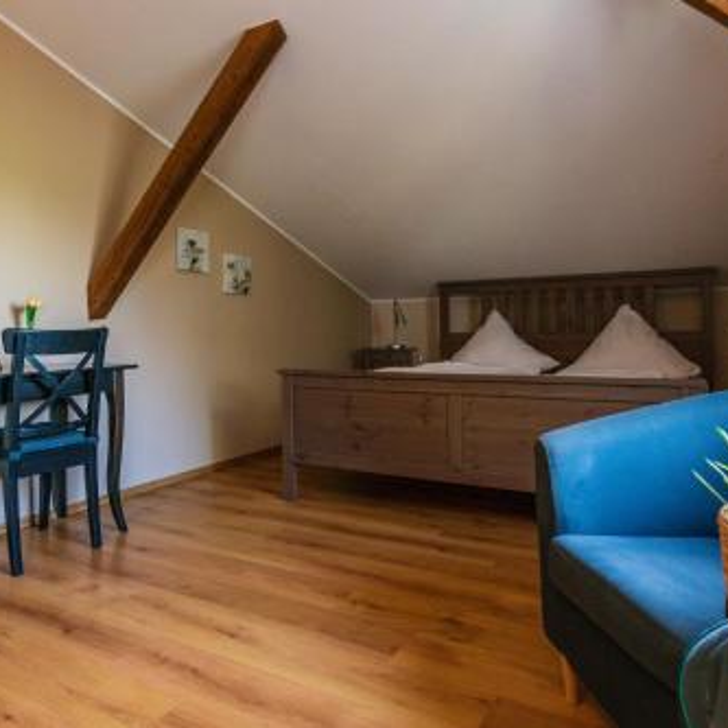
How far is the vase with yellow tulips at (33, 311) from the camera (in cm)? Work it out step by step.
Edges: (33, 297), (29, 328)
Real size ≈ 15.0 cm
Apparent size = √((33 − 29)² + (328 − 297)²) = 31 px
Focal length ≈ 600 px
Distance from the camera = focal length × real size / apparent size = 600 × 15.0 / 31 = 290.3 cm
